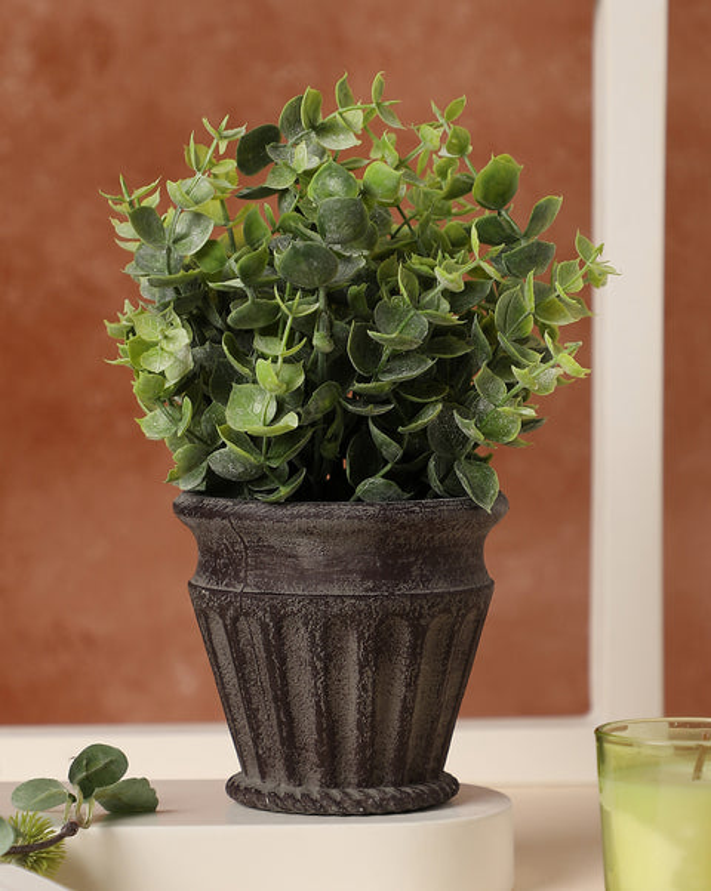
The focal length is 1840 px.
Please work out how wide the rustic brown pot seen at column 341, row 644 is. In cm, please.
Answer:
9.7 cm
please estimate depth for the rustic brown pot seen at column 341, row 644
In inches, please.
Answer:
22.3 in
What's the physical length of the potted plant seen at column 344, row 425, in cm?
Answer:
22.9 cm
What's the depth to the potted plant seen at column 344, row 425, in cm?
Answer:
58.8 cm
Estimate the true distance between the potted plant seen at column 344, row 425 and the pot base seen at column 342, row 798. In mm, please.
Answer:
118 mm
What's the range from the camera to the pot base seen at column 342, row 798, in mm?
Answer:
579 mm
